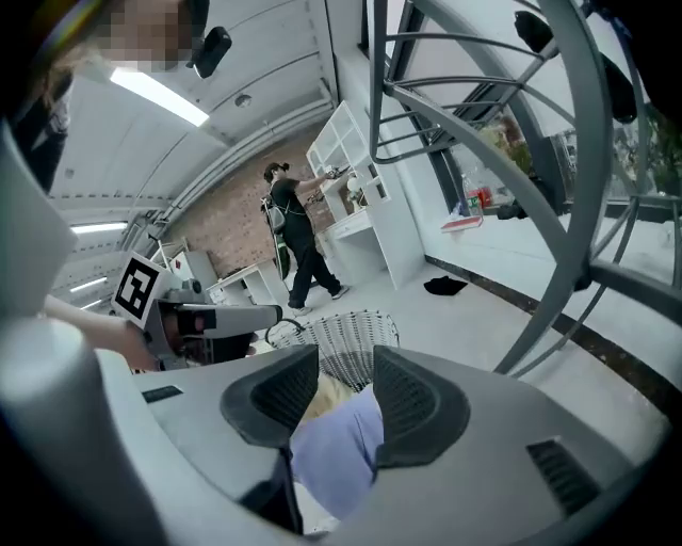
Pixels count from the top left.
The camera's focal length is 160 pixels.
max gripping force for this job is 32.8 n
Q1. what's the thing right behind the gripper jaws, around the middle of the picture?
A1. a woven basket

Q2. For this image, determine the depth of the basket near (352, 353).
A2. Approx. 484 mm

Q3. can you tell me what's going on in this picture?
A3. a gripper with dark ridged jaws is over some lavender cloth near a woven basket, while a person in dark clothes reaches toward white shelves in the background.

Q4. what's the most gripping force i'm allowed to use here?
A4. 32.8 n

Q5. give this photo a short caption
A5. gripper holding lavender cloth by a basket

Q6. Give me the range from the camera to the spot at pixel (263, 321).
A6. Approx. 147 mm

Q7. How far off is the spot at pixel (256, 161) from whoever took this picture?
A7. Approx. 2396 mm

